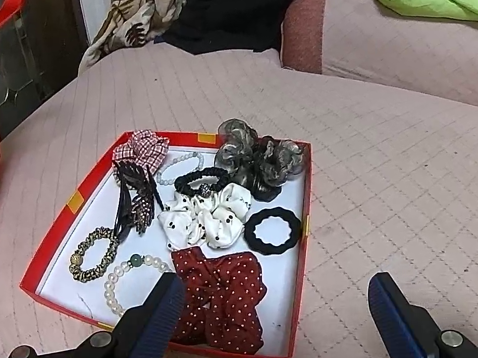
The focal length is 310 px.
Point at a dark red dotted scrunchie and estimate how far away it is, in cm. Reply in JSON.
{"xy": [228, 284], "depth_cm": 22.8}
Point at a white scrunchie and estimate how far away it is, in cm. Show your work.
Location: (189, 219)
Opposite edges: (163, 228), (247, 211)
Size in the image = sqrt((247 - 163)^2 + (228 - 211)^2) = 86 px
True size: about 7.9 cm
Depth = focal length * true size / size in the image = 310 * 7.9 / 86 = 28.5 cm
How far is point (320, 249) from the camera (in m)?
0.295
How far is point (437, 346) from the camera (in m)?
0.066
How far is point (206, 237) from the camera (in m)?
0.269
